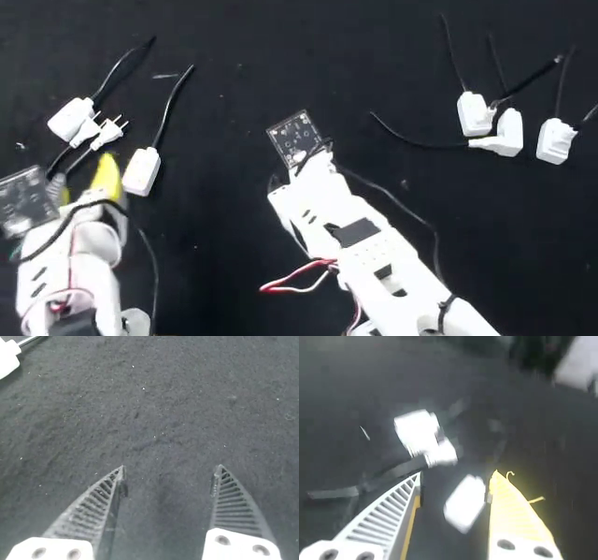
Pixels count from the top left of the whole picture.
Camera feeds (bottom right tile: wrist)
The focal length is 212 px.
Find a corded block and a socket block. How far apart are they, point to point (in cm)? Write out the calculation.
Corded block: at (464, 502), depth ≈ 24.3 cm
Socket block: at (417, 431), depth ≈ 29.4 cm
Gap in the image plane ≈ 10.4 cm
Depth gap = 29.4 - 24.3 = 5.1 cm
Straight-line distance = √(gap in the image plane² + depth gap²) = √(10.4² + 5.1²) = 11.6 cm
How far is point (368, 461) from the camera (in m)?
0.261
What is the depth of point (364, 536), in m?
0.078
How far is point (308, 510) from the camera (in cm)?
22.0
